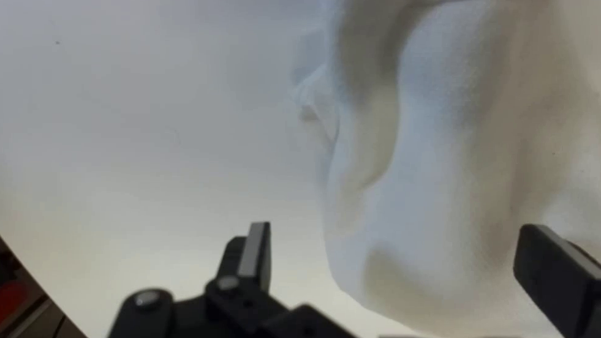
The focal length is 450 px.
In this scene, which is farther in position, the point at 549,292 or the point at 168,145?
the point at 168,145

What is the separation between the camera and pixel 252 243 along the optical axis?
137 millimetres

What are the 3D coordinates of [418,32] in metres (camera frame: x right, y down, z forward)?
(0.043, -0.050, 0.166)

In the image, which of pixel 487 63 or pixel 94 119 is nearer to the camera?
pixel 487 63

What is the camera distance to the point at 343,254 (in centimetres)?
19.6

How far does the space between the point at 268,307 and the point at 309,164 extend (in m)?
0.118

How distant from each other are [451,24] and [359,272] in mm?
104

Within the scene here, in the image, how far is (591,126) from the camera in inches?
7.03

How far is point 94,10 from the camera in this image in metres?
0.207

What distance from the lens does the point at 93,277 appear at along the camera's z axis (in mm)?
265

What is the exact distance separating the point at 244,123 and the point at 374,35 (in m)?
0.075

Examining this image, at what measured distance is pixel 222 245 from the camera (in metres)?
0.242

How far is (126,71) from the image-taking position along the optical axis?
0.215 metres

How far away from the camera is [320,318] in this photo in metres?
0.093

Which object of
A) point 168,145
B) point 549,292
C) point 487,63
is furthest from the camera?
point 168,145

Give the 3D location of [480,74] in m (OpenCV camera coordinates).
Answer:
(0.064, -0.034, 0.161)

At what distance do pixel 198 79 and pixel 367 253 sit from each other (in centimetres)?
11.0

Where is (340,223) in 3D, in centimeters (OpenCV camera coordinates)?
(1.8, 2.4, 19.8)

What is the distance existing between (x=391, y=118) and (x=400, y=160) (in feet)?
0.057

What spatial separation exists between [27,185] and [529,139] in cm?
25.1

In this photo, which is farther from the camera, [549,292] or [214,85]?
[214,85]

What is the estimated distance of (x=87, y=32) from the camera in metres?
0.211

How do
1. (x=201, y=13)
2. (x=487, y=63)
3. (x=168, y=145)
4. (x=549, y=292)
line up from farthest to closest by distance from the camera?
1. (x=168, y=145)
2. (x=201, y=13)
3. (x=487, y=63)
4. (x=549, y=292)
